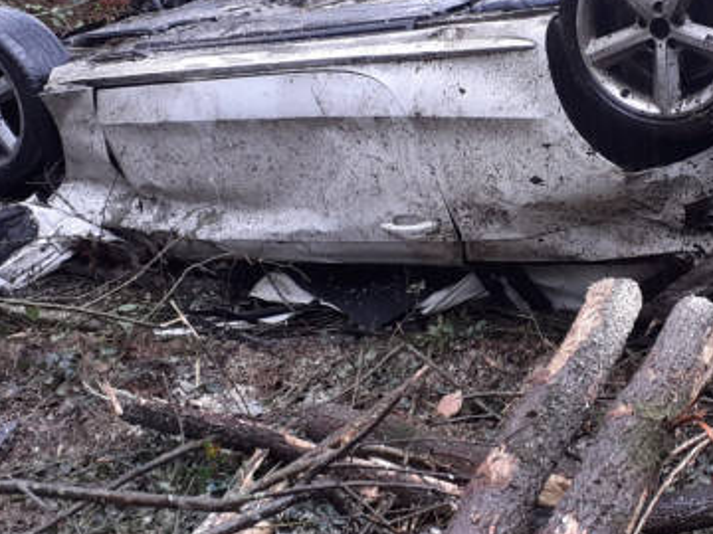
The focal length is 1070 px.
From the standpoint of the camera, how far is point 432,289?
427cm

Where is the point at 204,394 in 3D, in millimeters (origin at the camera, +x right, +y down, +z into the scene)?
(-515, 445, 4040)

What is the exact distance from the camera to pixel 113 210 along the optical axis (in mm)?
4848

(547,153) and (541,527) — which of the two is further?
(547,153)

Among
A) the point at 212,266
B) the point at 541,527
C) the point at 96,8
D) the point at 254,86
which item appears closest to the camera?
the point at 541,527

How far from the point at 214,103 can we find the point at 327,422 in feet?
5.00

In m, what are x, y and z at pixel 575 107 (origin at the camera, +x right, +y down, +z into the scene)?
(0.69, -0.51, 3.34)

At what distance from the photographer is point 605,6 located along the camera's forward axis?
3.24 m

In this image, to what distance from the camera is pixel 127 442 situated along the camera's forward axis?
377cm

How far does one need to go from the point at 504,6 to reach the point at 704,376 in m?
1.54

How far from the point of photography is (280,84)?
4.02m

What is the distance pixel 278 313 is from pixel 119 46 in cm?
140

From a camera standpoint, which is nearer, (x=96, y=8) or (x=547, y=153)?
(x=547, y=153)

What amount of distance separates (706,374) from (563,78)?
1.08m

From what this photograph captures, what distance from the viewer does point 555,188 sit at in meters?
3.52

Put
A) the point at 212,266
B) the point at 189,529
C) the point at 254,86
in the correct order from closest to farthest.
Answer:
the point at 189,529
the point at 254,86
the point at 212,266

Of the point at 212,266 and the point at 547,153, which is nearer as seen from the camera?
the point at 547,153

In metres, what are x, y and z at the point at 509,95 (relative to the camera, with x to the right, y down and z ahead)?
(0.50, -0.56, 3.48)

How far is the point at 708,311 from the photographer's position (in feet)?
9.71

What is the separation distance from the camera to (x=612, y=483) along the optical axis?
2.41m

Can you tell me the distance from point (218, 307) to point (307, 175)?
2.87 feet

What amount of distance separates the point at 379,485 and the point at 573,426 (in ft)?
1.76

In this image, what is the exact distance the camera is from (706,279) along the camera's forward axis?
349 cm
